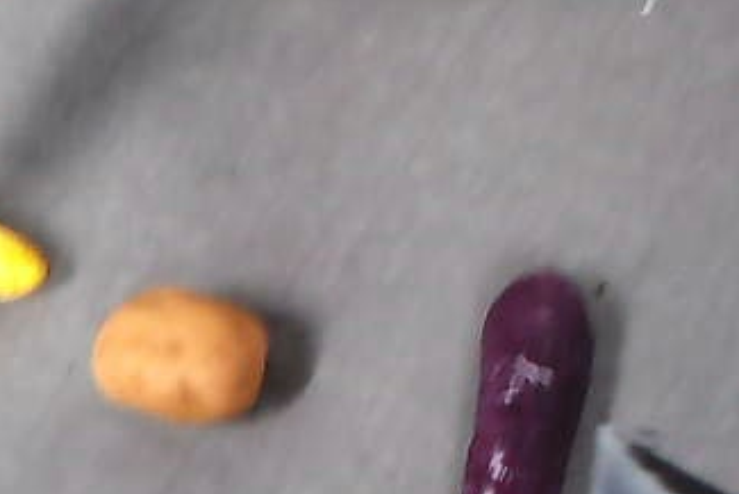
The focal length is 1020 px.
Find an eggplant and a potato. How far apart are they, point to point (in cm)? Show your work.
Eggplant: at (537, 328), depth ≈ 41.3 cm
Potato: at (180, 356), depth ≈ 46.0 cm
Difference across the image ≈ 15.0 cm
Depth difference = 46.0 - 41.3 = 4.7 cm
Total distance = √(difference across the image² + depth difference²) = √(15.0² + 4.7²) = 15.7 cm
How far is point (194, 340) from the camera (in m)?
0.461
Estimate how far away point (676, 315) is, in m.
0.432
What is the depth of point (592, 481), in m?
0.416
